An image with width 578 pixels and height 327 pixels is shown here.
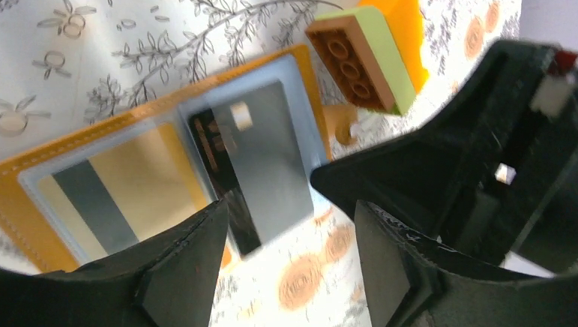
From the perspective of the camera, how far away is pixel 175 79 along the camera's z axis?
0.493 feet

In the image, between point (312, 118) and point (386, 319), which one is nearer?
point (386, 319)

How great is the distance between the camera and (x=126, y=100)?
0.140m

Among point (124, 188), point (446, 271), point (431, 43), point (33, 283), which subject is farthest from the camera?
point (431, 43)

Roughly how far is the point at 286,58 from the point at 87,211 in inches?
4.93

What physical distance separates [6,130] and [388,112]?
196 mm

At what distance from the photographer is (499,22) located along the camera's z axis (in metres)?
0.336

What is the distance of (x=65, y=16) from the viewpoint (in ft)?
0.399

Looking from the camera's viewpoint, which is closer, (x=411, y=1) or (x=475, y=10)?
(x=411, y=1)

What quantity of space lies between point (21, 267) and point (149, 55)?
101 millimetres

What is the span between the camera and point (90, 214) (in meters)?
0.140

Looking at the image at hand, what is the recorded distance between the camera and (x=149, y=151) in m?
0.148

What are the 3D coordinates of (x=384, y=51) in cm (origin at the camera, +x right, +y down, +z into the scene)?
(5.5, -6.5, 18.6)

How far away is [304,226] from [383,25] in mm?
136

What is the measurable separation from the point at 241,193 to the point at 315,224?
74mm

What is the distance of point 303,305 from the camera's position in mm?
243

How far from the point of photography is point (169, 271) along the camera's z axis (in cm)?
8.1

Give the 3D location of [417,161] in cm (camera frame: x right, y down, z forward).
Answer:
(5.8, -0.1, 14.3)

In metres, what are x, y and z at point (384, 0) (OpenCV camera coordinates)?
(0.056, -0.096, 0.189)

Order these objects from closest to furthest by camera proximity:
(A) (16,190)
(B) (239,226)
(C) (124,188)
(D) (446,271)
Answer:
(D) (446,271) → (A) (16,190) → (C) (124,188) → (B) (239,226)

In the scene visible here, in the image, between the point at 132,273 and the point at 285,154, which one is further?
the point at 285,154

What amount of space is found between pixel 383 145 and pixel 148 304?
0.385ft

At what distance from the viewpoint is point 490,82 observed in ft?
0.362
